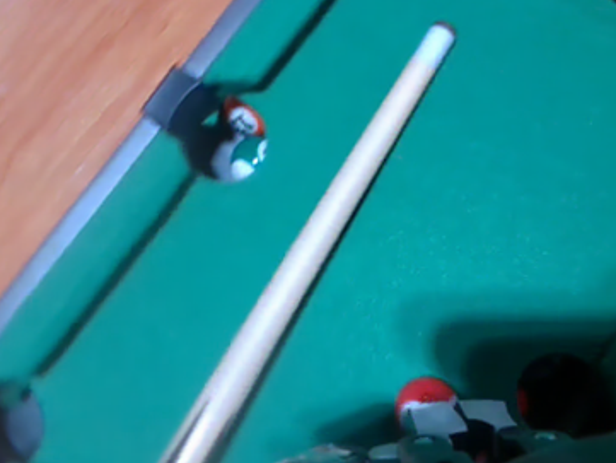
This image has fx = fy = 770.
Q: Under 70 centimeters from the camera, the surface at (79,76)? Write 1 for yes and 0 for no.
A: 1
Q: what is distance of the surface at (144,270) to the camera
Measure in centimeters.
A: About 31.8 centimeters.
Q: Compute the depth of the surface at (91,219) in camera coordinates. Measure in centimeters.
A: About 30.3 centimeters.
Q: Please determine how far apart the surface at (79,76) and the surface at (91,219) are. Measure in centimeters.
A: About 10.8 centimeters.
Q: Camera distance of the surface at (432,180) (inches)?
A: About 12.6 inches.
